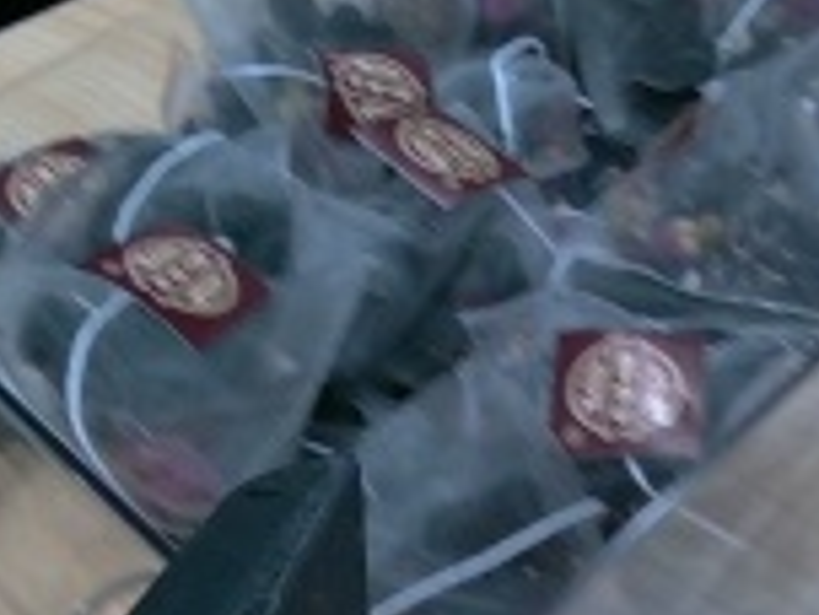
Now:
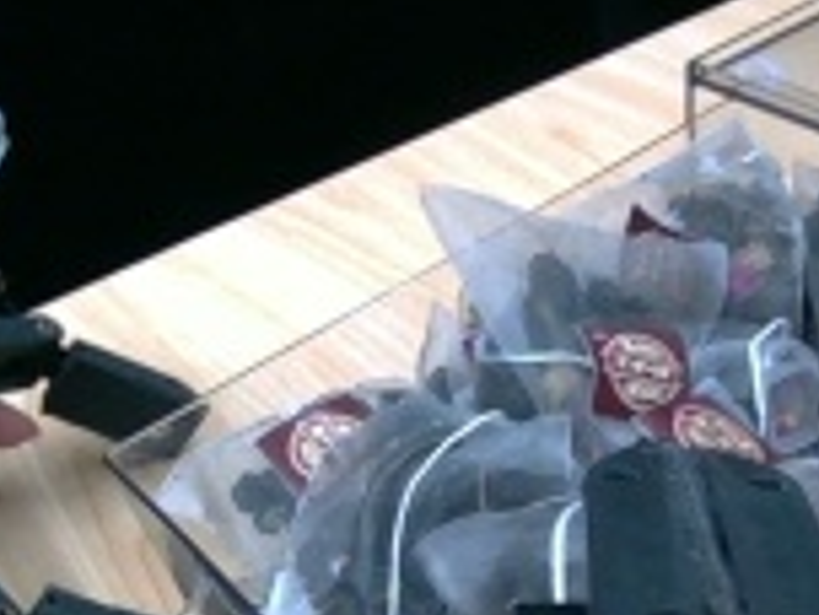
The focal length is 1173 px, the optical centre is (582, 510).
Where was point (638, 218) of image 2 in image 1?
out of view
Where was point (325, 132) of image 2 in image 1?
out of view
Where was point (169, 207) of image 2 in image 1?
hidden
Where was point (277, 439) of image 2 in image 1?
out of view
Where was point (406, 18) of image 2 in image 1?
out of view
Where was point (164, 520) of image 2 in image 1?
out of view
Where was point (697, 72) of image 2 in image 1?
out of view
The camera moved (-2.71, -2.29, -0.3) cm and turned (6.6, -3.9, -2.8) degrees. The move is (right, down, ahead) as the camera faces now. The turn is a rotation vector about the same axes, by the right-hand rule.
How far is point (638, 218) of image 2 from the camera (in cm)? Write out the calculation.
Same point in image 1: out of view, so can't triangulate
Estimated depth ≈ 22.3 cm
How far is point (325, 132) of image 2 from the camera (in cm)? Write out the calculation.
Same point in image 1: out of view, so can't triangulate
Estimated depth ≈ 136.7 cm
